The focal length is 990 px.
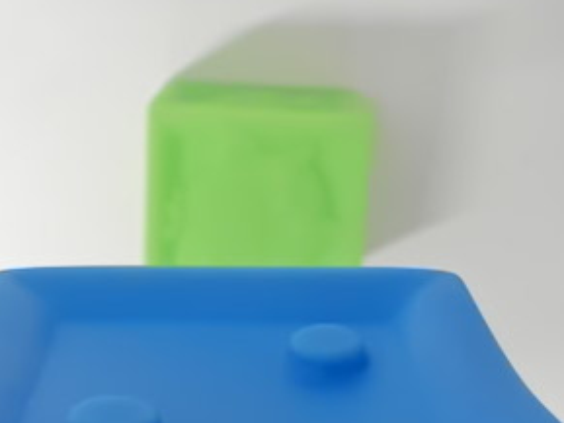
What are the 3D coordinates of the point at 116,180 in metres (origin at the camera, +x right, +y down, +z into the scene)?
(-0.049, -0.009, 0.289)

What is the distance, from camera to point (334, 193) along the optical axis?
237 mm

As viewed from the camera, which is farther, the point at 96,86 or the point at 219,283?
the point at 96,86

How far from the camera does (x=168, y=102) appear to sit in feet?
0.78

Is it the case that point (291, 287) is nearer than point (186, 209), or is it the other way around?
point (291, 287)

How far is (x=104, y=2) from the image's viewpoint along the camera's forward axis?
27.7 centimetres

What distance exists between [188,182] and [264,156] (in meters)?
0.02

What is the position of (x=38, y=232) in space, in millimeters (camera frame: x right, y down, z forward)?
(-72, 6, 291)

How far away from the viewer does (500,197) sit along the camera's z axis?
0.961ft

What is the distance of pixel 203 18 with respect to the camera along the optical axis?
279 mm

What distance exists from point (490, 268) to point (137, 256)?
4.16 inches

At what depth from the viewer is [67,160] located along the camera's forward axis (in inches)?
11.29

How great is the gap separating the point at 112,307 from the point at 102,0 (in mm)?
192

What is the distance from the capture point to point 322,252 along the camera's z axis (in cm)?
23.9

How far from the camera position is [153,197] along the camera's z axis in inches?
9.33

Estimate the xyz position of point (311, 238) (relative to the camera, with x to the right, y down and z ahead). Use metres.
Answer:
(0.007, 0.007, 0.238)

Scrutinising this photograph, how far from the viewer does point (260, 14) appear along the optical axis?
10.98 inches

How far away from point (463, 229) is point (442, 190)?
0.045 feet

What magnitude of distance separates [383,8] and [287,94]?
0.04 metres

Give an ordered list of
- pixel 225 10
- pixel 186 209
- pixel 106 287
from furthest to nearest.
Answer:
pixel 225 10 > pixel 186 209 > pixel 106 287

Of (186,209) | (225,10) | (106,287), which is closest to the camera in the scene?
(106,287)
